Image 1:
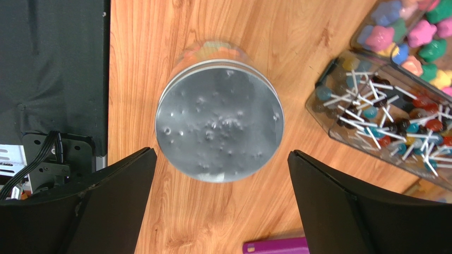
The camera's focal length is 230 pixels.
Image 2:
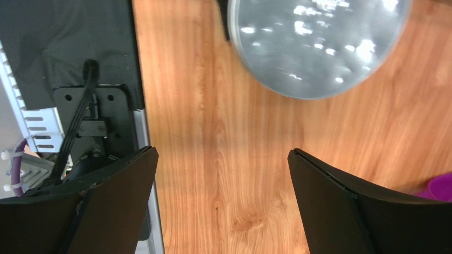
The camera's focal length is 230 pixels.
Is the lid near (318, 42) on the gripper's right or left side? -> right
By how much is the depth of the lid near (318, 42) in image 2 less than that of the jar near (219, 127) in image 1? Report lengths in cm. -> 3.3 centimetres
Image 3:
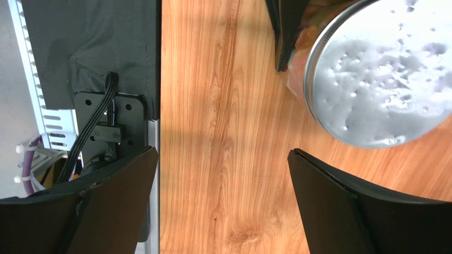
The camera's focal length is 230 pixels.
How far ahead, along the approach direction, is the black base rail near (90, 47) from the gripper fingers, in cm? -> 10.7 centimetres
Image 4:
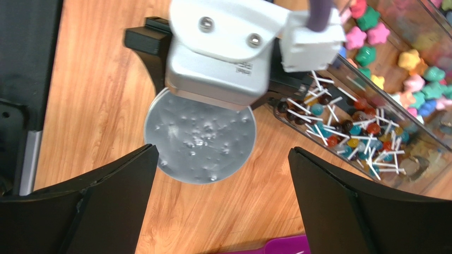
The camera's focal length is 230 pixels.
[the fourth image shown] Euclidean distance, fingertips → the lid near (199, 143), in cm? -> 2.8 centimetres
